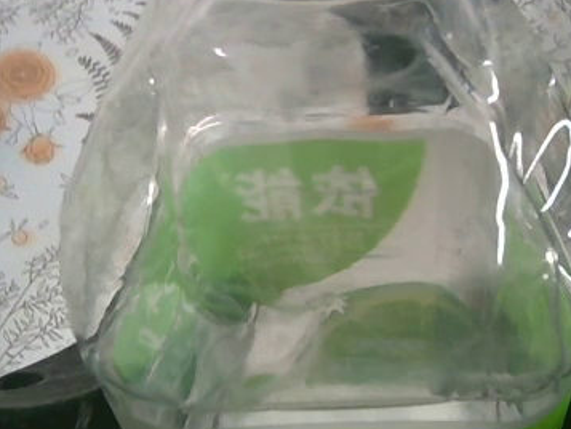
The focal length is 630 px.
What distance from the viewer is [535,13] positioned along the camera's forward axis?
0.56m

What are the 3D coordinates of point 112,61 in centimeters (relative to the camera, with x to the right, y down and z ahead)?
(-11.8, -10.6, 44.1)

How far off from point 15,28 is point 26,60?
0.03m

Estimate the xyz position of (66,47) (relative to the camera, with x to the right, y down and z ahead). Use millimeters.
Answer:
(-148, -114, 438)

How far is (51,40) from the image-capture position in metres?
0.44

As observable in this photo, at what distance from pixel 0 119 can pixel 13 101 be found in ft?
0.05

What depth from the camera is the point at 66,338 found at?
364 millimetres

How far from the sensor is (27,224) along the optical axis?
384 mm

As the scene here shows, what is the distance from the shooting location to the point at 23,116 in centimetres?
41.1

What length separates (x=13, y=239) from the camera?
380mm

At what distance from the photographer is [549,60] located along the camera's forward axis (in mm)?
537

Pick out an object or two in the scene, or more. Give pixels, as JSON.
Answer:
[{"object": "clear plastic green-labelled bottle", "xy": [343, 199]}]

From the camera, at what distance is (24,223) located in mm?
384
